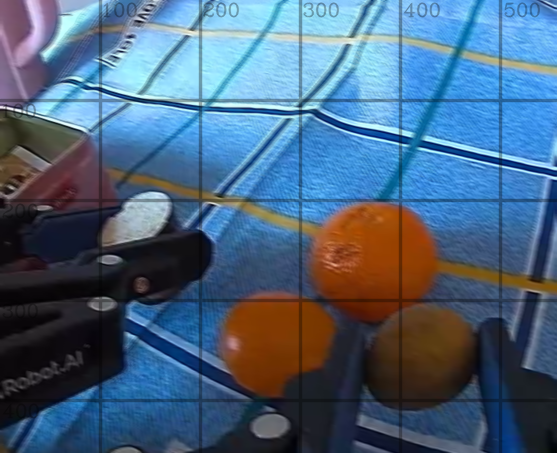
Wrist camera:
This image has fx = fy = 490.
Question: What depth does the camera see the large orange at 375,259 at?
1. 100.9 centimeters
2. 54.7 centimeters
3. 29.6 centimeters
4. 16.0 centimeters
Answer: 4. 16.0 centimeters

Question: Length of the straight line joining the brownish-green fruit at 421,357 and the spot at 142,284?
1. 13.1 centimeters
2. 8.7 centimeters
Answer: 2. 8.7 centimeters

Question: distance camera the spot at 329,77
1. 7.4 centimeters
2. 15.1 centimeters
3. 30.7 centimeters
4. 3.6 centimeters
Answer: 3. 30.7 centimeters

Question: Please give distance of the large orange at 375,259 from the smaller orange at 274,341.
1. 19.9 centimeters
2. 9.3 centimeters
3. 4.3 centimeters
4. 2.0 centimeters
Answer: 3. 4.3 centimeters

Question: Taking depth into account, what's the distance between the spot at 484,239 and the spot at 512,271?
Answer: 2.2 centimeters

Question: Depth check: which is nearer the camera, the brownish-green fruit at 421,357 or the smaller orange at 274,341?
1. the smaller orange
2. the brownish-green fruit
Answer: 2. the brownish-green fruit

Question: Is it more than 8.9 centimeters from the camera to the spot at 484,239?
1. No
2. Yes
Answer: 2. Yes

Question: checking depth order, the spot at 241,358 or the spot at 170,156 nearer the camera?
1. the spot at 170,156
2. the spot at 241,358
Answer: 2. the spot at 241,358

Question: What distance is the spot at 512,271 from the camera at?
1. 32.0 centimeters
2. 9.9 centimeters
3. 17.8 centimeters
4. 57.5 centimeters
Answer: 3. 17.8 centimeters

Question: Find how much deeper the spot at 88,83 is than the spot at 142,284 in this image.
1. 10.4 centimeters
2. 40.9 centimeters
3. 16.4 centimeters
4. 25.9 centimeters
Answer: 4. 25.9 centimeters

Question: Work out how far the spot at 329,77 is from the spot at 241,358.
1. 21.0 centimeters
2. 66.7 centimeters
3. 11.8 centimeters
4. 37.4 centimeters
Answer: 1. 21.0 centimeters

